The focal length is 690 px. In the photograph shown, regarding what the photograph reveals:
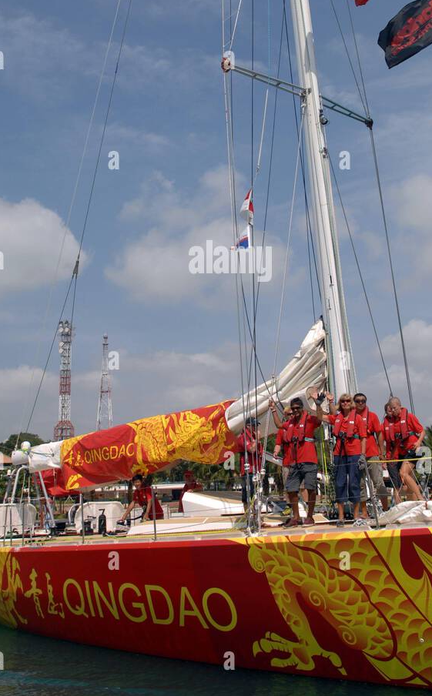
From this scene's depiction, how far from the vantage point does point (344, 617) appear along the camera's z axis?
6.73m

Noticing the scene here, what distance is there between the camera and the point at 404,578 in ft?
20.8

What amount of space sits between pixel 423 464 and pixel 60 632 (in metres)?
5.85

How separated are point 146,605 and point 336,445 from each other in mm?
3068

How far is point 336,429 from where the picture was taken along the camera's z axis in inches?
293

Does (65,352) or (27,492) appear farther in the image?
(65,352)

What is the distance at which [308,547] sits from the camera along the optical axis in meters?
6.90

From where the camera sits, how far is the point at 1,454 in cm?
6861

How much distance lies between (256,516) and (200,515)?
3.40 m

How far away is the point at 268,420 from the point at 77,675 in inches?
151

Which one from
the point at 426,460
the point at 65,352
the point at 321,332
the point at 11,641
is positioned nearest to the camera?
the point at 426,460

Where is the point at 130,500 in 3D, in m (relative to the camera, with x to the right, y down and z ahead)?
(-1.37, 2.43, 11.34)

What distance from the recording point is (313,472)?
7770 millimetres

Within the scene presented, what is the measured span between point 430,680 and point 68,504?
2008 cm

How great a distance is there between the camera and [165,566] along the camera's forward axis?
8.08m

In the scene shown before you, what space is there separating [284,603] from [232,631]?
89 cm

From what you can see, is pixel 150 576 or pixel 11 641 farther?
pixel 11 641

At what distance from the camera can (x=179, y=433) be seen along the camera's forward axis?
10.3m

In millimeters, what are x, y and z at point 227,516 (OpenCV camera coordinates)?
(171, 2408, 10120)

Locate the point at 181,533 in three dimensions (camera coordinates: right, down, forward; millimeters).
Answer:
(-429, 2302, 8816)

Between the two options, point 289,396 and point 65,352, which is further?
point 65,352

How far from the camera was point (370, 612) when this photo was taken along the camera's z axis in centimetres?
656

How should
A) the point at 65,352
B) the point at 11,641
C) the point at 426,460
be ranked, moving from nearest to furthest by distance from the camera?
1. the point at 426,460
2. the point at 11,641
3. the point at 65,352
